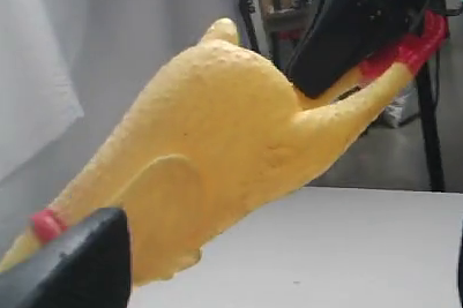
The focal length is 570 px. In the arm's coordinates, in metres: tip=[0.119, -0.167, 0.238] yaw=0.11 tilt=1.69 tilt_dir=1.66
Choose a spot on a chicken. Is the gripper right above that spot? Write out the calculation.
Chicken: at (214, 156)
Spot straight below the gripper: below the image
Offset right in the image ≈ -0.039 m
Offset up in the image ≈ 0.139 m
Image right, in the arm's axes = (cos(yaw), sin(yaw)) = (cos(0.11), sin(0.11)) = (0.994, 0.110)
Image up, in the arm's axes = (-sin(yaw), cos(yaw)) = (-0.110, 0.994)
Move = offset right · image right + offset up · image up = -0.039 · (0.994, 0.110) + 0.139 · (-0.110, 0.994) = (-0.054, 0.134) m
New position = tip + move = (0.119, -0.167) + (-0.054, 0.134) = (0.065, -0.033) m
Length of the move = √((-0.054)² + 0.134²) = 0.144 m
Lined up (within 0.02 m)? 0.144 ≥ 0.02, so no
